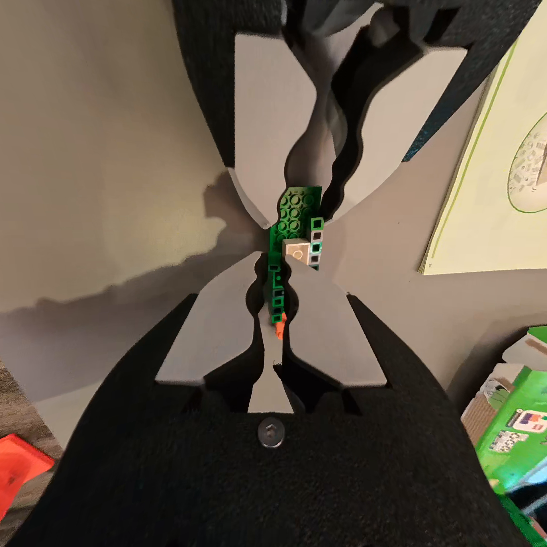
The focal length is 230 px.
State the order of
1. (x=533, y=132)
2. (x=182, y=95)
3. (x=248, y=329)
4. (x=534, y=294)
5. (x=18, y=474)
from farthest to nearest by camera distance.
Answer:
(x=18, y=474) > (x=534, y=294) > (x=533, y=132) > (x=182, y=95) > (x=248, y=329)

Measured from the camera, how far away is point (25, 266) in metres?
0.146

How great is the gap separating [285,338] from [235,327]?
18 mm

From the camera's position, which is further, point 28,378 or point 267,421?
point 28,378

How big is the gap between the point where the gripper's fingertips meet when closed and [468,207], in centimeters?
16.7

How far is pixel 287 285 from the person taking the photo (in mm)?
101

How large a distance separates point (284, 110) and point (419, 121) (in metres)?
0.053

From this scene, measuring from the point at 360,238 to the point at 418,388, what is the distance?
0.137 metres

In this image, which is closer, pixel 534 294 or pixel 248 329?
pixel 248 329

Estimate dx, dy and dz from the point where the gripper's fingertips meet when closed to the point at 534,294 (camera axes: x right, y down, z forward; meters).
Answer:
(0.284, 0.032, 0.107)

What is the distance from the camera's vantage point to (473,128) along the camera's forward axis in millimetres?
156

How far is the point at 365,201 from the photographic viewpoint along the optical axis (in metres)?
0.169

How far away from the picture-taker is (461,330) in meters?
0.256

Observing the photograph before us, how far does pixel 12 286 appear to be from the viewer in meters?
0.150

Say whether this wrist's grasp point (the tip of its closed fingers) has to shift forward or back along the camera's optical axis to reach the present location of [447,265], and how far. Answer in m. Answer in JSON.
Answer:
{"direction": "forward", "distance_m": 0.063}

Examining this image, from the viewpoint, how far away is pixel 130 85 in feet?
0.385

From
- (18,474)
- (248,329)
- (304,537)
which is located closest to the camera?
(304,537)

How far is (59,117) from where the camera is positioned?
0.118 meters

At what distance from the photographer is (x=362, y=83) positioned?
0.264 ft

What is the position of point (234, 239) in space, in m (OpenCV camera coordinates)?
(-0.028, -0.024, 0.164)

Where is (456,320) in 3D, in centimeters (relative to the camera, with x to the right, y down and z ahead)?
(19.6, 5.0, 24.7)

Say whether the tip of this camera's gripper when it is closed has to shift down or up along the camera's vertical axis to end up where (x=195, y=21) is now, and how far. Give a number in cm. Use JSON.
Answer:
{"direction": "up", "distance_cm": 5.1}

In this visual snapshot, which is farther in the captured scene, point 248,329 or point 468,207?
point 468,207

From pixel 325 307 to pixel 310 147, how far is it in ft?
0.359

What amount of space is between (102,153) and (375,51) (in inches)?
5.53

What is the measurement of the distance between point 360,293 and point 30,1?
252mm

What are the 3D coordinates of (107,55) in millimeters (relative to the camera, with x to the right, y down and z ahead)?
(-80, -105, 111)
